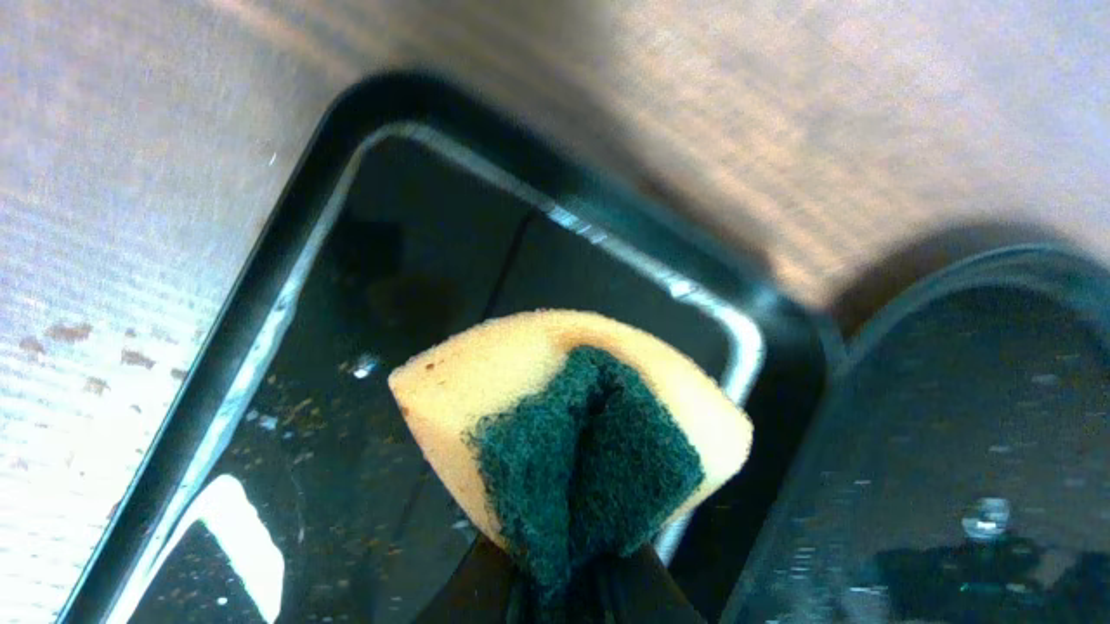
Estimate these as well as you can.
Prompt: Tell me if the sponge seen at 583,435 would slide into a 70 millimeters opening without touching the sides. (yes/no)
Response: yes

Prompt: I want the one farther from the camera, the sponge seen at 583,435 or the rectangular tray seen at 444,227.
Response: rectangular tray

